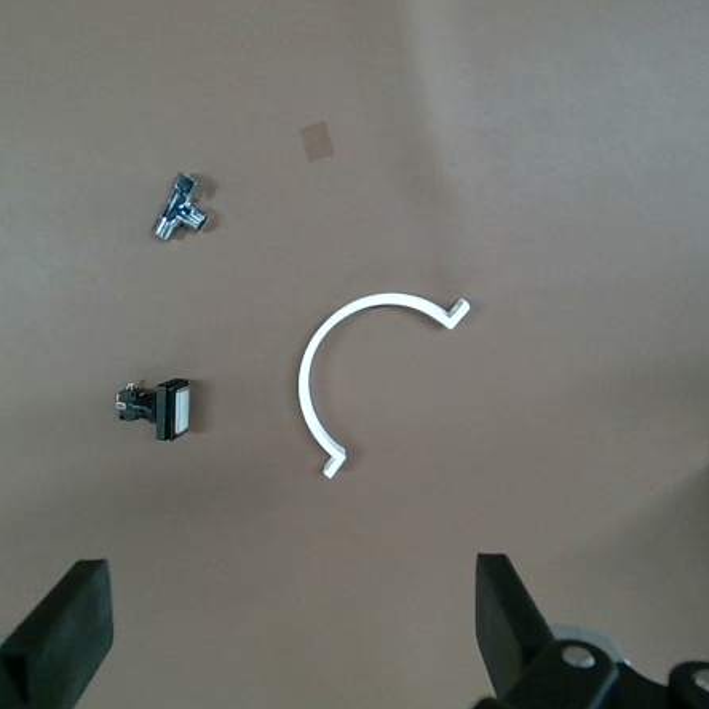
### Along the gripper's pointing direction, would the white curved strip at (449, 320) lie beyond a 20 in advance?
no

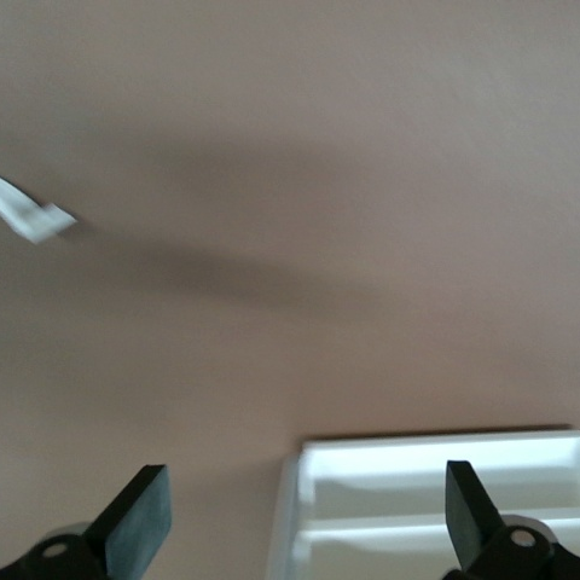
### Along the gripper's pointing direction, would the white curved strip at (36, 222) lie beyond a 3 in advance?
yes

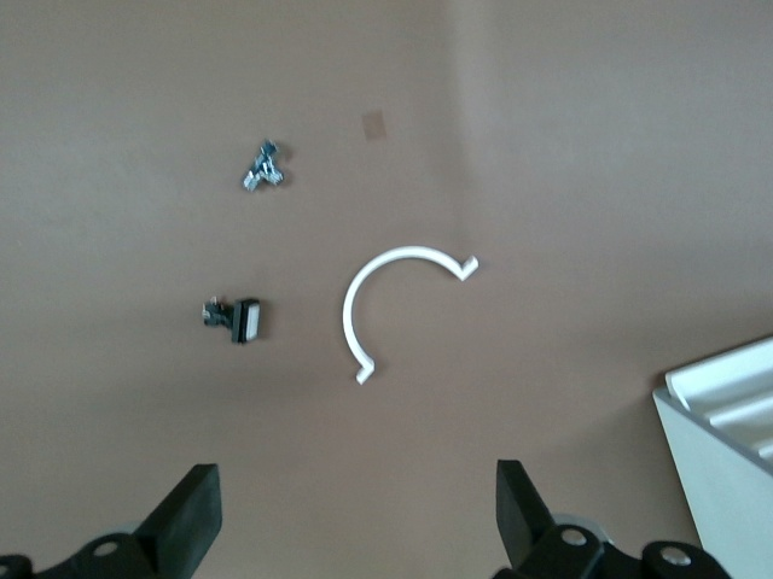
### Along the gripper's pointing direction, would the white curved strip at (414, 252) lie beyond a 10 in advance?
yes

